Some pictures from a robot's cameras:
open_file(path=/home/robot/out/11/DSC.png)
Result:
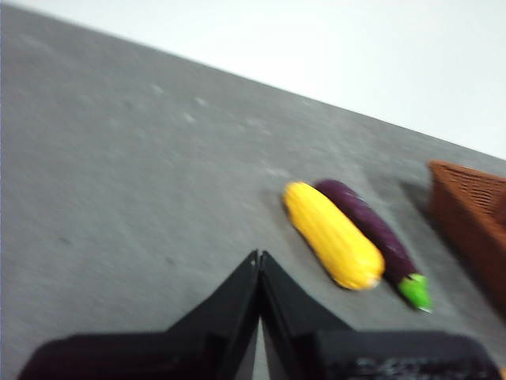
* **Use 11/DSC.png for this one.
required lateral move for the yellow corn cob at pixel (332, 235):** right
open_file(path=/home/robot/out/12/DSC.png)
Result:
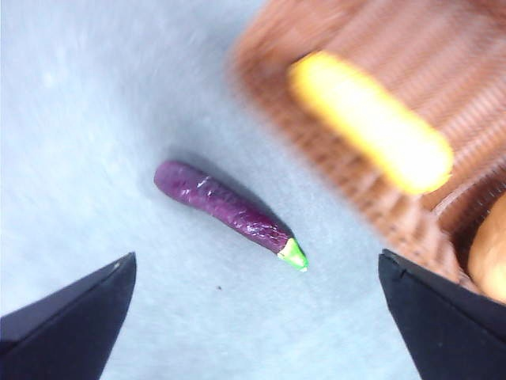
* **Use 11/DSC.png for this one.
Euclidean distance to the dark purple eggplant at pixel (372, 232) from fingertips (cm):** 24.8
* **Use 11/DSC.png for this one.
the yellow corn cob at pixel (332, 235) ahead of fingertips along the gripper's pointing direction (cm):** 17.4
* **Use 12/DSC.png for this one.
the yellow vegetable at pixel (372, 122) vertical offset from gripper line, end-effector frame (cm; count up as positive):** +2.5
